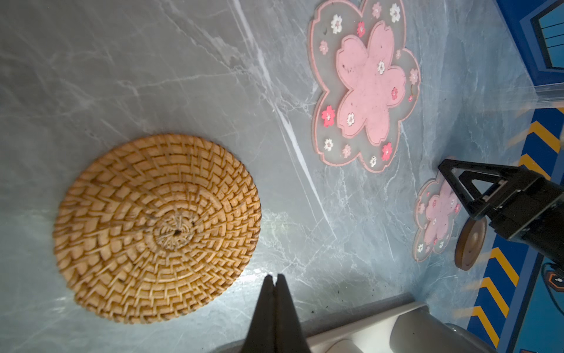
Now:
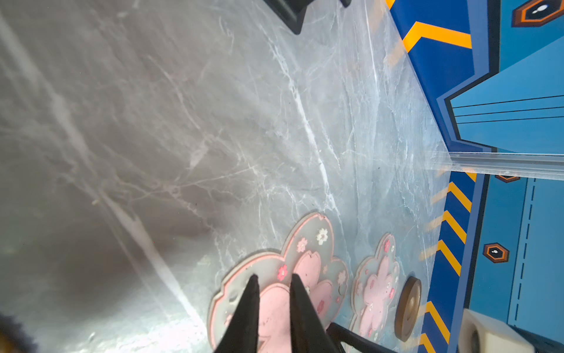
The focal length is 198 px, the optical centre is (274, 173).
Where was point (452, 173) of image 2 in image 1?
[537, 111]
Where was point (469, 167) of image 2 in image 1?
[562, 101]
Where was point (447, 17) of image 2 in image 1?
out of view
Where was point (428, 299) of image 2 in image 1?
[495, 246]
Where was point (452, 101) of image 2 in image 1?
[541, 20]
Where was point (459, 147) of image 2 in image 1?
[550, 77]
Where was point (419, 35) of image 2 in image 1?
out of view
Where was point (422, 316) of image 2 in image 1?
[486, 259]
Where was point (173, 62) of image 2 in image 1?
[305, 20]
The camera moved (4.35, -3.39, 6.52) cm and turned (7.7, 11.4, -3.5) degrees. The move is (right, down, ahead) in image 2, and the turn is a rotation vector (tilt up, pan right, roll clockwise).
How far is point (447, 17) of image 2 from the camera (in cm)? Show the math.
In image 1: out of view, so can't triangulate
Depth by eye ≈ 24.8 cm
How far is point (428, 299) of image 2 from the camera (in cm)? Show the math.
In image 1: (495, 246)
Lens distortion: small, but non-square pixels can throw off triangulation
Depth by eye ≈ 56.9 cm
